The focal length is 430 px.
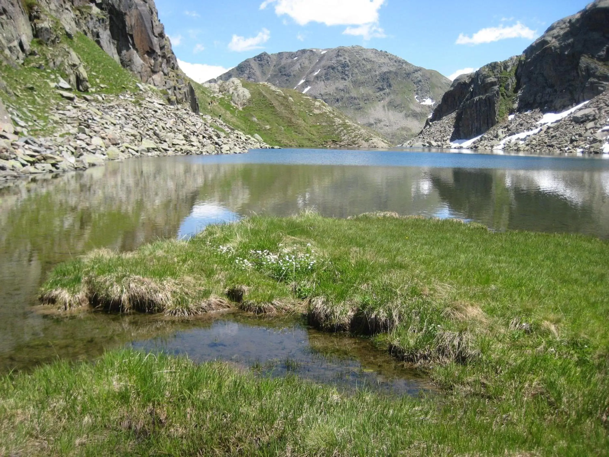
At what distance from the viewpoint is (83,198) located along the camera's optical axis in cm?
3080

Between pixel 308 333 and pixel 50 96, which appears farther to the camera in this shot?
pixel 50 96

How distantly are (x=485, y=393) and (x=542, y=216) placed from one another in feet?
89.1

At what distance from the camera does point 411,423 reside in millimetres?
6133

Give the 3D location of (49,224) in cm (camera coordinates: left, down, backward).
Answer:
(1332, -21, -2228)

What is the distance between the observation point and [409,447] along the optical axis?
217 inches

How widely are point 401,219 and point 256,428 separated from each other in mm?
20129

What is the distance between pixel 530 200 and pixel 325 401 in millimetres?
37944

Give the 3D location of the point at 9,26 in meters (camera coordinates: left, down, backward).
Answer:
(47.98, -32.84, -69.56)

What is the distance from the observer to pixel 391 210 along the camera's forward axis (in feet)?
106

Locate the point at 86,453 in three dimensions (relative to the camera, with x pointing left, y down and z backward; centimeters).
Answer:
(267, 275, -523)

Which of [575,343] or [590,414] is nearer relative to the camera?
[590,414]

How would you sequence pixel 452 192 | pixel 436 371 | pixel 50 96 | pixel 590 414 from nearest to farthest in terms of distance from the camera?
pixel 590 414 < pixel 436 371 < pixel 452 192 < pixel 50 96

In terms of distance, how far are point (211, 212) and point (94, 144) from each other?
4602cm

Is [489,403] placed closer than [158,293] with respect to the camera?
Yes

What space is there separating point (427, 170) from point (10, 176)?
60.5 meters

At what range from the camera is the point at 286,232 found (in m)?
17.0

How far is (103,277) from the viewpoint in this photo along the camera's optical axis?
12414mm

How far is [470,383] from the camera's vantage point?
798 centimetres

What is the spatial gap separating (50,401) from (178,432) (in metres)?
2.02

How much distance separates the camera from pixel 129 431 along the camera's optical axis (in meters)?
5.87

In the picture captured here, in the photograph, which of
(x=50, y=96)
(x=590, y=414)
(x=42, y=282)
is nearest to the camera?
(x=590, y=414)

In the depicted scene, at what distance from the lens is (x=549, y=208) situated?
34.0 m
